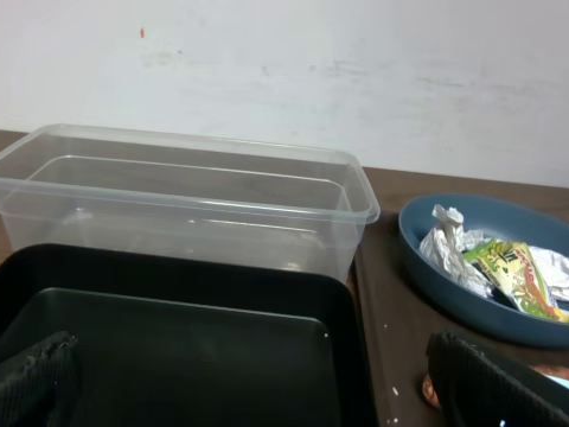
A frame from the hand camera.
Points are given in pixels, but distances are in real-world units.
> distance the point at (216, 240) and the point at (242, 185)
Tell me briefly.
Approximately 4.6 inches.
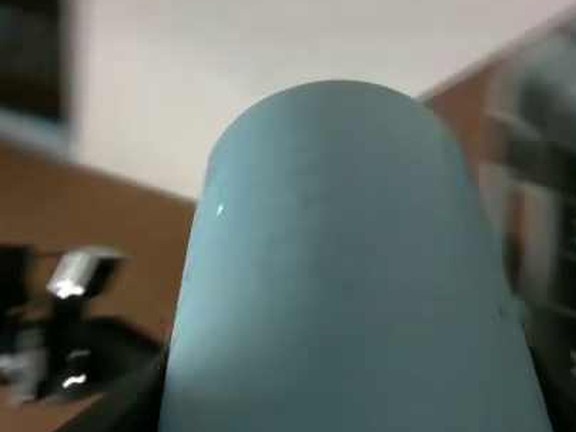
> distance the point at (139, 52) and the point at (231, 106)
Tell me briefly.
Approximately 5.2 inches.
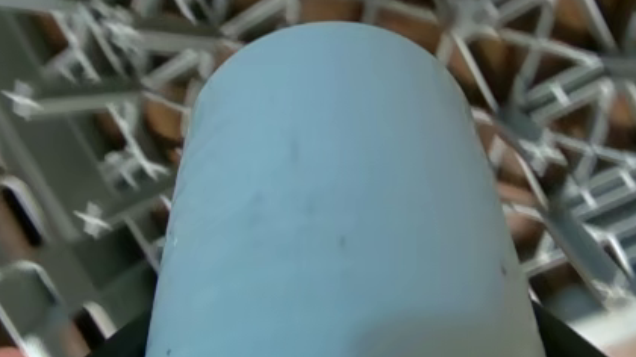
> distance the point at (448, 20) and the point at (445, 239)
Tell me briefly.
Approximately 6.8 inches.
